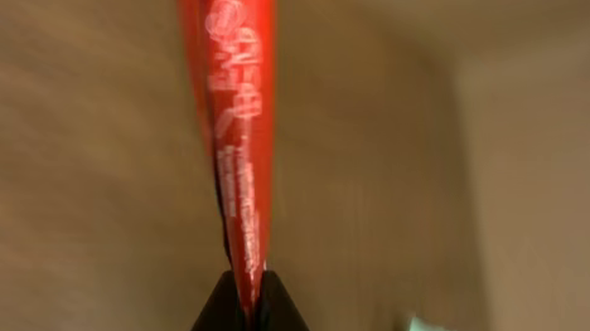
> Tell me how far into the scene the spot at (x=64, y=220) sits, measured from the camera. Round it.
13 centimeters
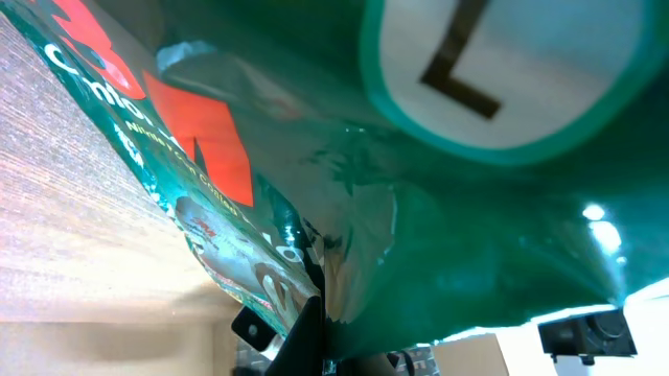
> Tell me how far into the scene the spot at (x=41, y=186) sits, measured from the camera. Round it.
18 centimeters
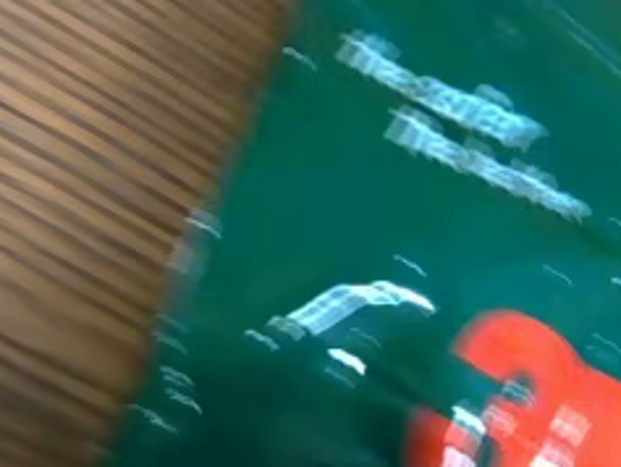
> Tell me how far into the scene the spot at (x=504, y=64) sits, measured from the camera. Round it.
13 centimeters
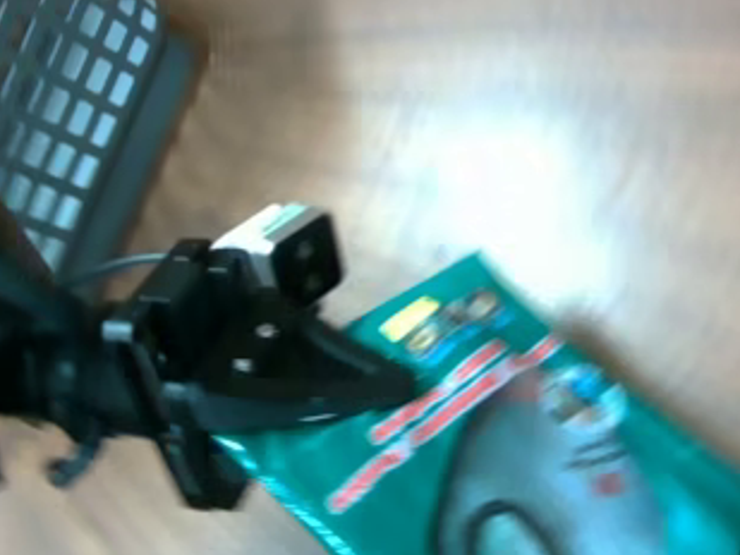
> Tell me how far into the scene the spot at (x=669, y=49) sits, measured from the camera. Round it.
38 centimeters
